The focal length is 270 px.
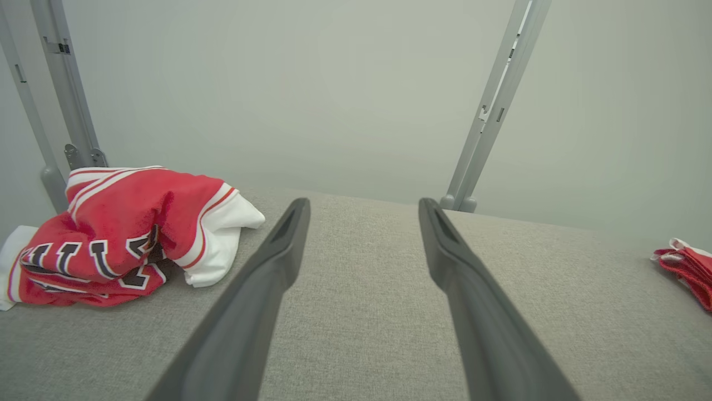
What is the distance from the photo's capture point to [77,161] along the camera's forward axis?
0.697 meters

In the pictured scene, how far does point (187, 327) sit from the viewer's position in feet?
0.715

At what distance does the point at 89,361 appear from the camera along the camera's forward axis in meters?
0.186

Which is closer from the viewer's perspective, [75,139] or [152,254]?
[152,254]

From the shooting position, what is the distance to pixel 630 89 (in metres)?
0.636

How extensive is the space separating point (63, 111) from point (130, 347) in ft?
2.486

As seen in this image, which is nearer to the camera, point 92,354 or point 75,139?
point 92,354

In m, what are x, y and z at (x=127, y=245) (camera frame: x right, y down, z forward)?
(-0.168, 0.040, 0.195)

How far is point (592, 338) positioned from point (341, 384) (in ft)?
0.843

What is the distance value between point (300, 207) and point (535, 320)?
0.973 ft

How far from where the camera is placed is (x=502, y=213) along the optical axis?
819mm

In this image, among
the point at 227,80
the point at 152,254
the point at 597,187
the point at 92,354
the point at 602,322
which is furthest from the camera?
the point at 597,187

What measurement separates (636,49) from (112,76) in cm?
123.6

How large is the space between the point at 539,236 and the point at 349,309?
350 mm

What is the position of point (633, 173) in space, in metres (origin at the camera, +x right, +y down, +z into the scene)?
(0.802, -0.051, 0.744)

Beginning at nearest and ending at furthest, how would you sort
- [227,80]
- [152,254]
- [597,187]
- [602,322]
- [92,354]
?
[92,354], [152,254], [602,322], [227,80], [597,187]

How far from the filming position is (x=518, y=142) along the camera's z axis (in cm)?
71.1

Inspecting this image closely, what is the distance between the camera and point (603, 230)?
2.752 feet

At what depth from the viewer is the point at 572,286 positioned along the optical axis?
32.6 centimetres

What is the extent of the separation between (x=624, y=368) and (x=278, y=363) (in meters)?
0.315

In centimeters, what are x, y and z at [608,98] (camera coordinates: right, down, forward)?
(63.4, -23.1, 64.9)

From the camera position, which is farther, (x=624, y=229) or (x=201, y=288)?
(x=624, y=229)

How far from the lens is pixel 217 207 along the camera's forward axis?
26.6 cm
